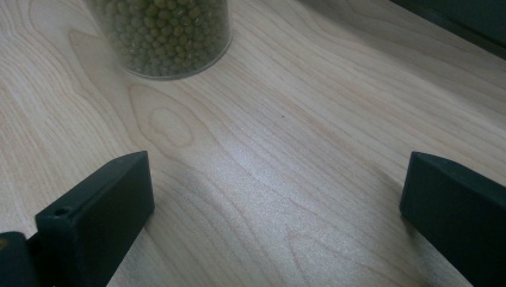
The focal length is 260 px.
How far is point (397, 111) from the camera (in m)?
0.107
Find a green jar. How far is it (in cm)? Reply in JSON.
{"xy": [167, 35], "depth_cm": 10.0}
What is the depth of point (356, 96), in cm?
11.2
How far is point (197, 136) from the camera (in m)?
0.105
